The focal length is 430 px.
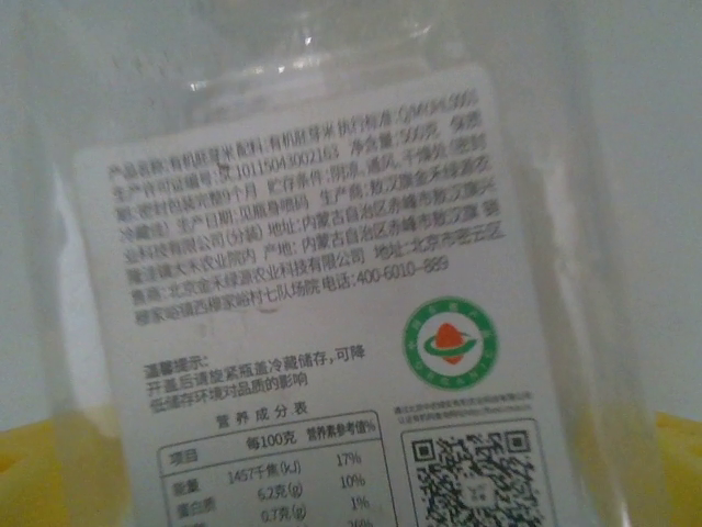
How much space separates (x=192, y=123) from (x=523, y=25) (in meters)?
0.087

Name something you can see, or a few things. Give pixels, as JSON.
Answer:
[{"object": "clear plastic bottle", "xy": [318, 253]}]

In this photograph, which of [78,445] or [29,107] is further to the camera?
[29,107]

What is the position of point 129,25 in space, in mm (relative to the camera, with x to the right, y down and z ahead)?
(-59, -63, 113)

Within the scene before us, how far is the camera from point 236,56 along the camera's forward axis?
111mm

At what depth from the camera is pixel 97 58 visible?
11.5cm

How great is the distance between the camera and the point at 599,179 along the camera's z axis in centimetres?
10.2

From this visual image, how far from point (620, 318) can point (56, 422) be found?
0.146m

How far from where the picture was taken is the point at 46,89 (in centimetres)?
11.6

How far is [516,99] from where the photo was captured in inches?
4.20

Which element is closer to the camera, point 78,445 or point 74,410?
point 78,445

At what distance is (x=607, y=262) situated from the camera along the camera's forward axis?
0.102 metres

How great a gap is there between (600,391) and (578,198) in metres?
0.047

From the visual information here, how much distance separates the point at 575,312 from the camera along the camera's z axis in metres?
0.104

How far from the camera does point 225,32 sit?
4.36 inches

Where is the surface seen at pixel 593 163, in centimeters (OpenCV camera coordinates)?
(5.8, -2.4, 10.2)

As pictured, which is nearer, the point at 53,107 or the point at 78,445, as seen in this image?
the point at 78,445

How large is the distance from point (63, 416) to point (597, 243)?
14.4cm
